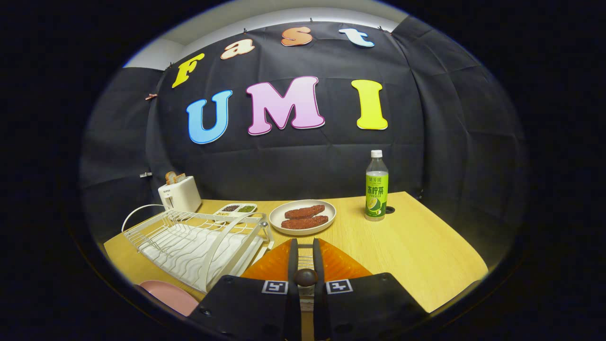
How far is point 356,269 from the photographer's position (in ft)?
0.265

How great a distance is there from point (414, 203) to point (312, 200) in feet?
1.185

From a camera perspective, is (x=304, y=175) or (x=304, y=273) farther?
(x=304, y=175)

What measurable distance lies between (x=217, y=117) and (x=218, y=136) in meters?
0.118

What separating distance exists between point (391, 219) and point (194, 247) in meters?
0.541

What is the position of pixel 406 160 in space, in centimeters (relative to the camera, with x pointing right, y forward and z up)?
(49.5, 65.5, 9.2)

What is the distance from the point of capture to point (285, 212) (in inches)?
19.67

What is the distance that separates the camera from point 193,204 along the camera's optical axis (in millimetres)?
530

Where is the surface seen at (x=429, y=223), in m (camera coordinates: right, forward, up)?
(0.326, 0.299, -0.142)

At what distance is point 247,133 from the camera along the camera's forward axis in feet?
2.148

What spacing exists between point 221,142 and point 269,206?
1.432ft

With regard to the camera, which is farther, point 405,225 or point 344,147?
point 344,147

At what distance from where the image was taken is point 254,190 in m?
0.712

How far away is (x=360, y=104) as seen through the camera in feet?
1.997

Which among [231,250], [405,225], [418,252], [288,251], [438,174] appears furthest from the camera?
[438,174]

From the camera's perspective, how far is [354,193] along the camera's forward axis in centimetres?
69.2

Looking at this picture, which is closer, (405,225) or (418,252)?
(418,252)

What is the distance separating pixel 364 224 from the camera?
0.382 metres

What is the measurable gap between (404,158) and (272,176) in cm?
64.2

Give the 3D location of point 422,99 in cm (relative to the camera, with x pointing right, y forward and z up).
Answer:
(63.2, 55.8, 48.7)

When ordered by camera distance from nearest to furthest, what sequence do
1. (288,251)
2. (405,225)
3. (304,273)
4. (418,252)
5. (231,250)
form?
(304,273)
(288,251)
(418,252)
(231,250)
(405,225)

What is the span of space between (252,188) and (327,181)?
1.172 feet

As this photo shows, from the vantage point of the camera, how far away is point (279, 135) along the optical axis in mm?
653
